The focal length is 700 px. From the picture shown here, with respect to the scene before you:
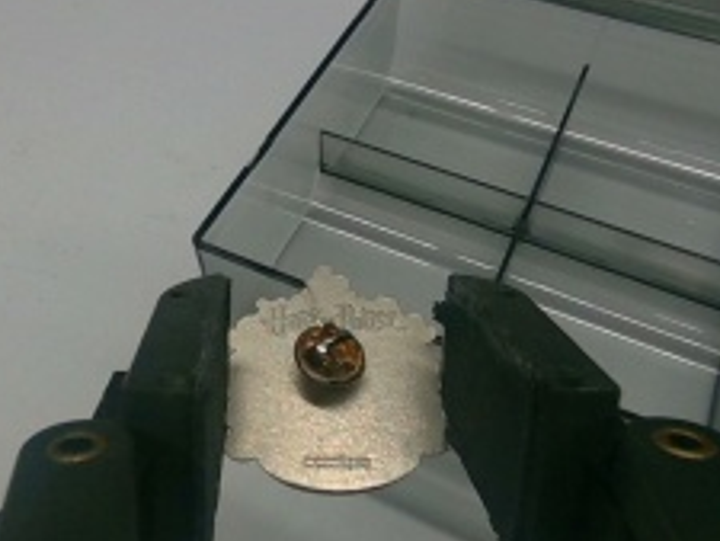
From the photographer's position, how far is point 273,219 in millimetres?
184

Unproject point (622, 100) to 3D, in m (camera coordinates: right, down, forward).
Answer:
(0.083, -0.054, 0.235)

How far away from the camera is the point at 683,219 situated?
218mm

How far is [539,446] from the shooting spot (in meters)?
0.073

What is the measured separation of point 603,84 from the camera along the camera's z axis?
234 millimetres

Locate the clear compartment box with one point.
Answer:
(625,196)

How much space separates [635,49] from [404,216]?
0.085 m

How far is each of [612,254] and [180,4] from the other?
7.44 inches

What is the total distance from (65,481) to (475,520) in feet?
0.393

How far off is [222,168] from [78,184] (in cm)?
4.6

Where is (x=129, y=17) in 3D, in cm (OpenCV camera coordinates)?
(-9.1, -10.0, 26.8)

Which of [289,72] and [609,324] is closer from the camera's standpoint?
[609,324]

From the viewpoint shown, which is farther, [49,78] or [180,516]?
[49,78]

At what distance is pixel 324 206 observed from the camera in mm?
210

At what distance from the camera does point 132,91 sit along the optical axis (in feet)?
0.792

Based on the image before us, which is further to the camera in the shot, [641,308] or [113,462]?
[641,308]

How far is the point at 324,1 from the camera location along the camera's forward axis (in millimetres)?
277

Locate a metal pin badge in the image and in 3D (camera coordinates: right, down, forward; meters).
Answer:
(334, 401), at (-0.004, 0.018, 0.095)

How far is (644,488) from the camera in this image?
0.214ft
